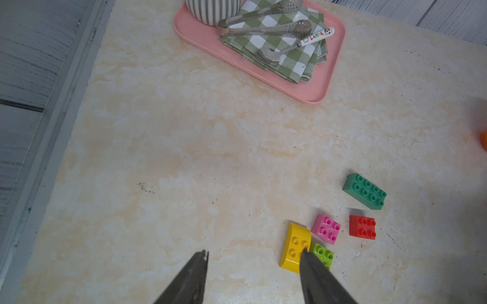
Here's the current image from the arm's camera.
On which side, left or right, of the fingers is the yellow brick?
right

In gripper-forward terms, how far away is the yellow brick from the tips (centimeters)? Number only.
10.5

